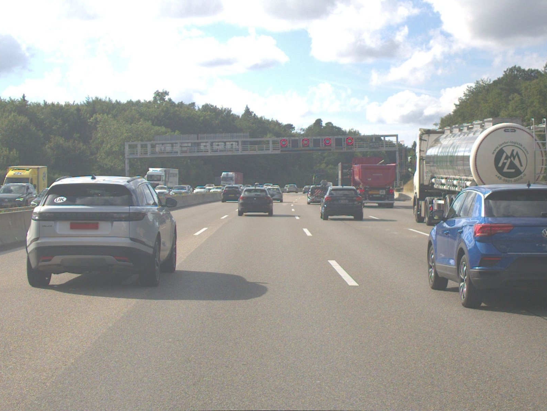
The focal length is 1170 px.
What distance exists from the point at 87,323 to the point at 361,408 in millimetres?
5434

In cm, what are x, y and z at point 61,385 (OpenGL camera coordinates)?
(-162, -136, -894)

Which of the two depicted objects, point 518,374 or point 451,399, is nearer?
point 451,399

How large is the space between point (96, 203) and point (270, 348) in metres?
5.10

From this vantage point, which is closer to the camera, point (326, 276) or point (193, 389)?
point (193, 389)

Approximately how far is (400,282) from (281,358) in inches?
332

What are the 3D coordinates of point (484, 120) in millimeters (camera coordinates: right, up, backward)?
(7164, 2875, -39801)

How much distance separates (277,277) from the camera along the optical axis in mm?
19395

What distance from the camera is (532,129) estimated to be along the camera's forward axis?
114 feet

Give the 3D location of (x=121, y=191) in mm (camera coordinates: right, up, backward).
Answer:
(-2008, 182, -15515)

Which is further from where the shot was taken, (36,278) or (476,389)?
(36,278)

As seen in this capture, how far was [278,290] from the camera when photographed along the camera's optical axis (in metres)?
17.1

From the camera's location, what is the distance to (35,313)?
1387 centimetres

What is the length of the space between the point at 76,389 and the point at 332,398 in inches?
76.1

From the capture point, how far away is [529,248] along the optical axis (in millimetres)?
12735

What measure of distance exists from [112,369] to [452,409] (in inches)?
119

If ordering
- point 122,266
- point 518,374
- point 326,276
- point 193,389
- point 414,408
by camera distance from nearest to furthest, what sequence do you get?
point 414,408 < point 193,389 < point 518,374 < point 122,266 < point 326,276

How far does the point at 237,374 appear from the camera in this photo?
31.3ft

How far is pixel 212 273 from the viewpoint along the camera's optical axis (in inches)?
793

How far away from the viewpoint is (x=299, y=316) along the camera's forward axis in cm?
1382

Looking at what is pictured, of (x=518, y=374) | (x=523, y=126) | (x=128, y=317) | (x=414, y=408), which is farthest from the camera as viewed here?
(x=523, y=126)

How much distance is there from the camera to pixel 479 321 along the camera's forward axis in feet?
43.7

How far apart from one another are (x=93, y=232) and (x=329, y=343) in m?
4.61
